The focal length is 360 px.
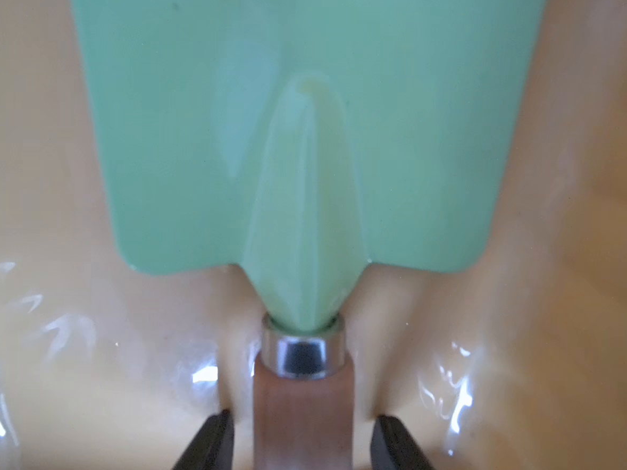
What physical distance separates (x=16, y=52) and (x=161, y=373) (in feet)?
0.231

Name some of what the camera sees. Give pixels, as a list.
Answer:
- green trowel (309,70)

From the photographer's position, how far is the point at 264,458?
7.7 centimetres

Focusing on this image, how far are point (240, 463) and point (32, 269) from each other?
0.072 m

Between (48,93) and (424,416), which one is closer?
(48,93)

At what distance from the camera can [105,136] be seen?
63 mm

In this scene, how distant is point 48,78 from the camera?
0.062m

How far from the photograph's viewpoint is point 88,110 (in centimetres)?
6.7

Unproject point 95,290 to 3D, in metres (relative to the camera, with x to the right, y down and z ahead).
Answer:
(-0.049, 0.012, 0.080)

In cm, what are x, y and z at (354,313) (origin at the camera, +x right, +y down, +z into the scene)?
(1.0, 1.7, 8.7)

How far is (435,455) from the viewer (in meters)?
0.108

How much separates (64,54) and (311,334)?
66 millimetres

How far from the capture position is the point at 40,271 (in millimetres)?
77

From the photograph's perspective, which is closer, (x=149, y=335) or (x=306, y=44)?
(x=306, y=44)

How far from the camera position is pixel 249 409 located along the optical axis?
0.096m

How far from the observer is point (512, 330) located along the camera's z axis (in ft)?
0.301

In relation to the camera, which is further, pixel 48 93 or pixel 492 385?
pixel 492 385

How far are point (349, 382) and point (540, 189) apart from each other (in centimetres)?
5.6
